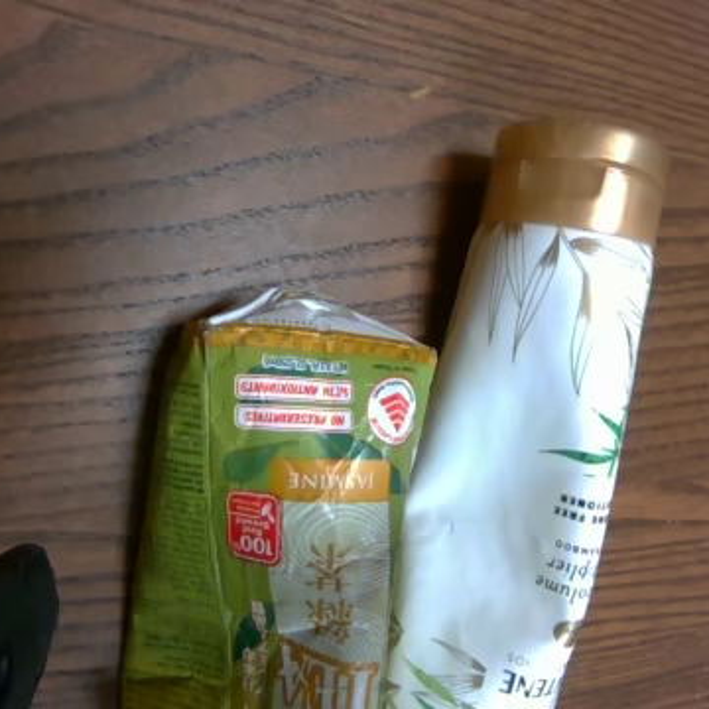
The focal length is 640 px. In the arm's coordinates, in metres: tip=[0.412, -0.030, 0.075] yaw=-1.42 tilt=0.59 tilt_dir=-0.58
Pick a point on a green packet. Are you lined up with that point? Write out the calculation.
Green packet: at (302, 381)
Where the gripper would land: (298, 516)
Error right in the image ≈ 0.000 m
Error up in the image ≈ 0.027 m
Image right, in the arm's axes = (cos(yaw), sin(yaw)) = (cos(-1.42), sin(-1.42)) = (0.150, -0.989)
Image up, in the arm's axes = (-sin(yaw), cos(yaw)) = (0.989, 0.150)
Move = error right · image right + error up · image up = 0.000 · (0.150, -0.989) + 0.027 · (0.989, 0.150) = (0.027, 0.004) m
Goal = tip + move = (0.412, -0.030) + (0.027, 0.004) = (0.439, -0.026) m
Distance to move = √(0.027² + 0.004²) = 0.027 m
Lined up (within 0.02 m)? 0.027 ≥ 0.02, so no
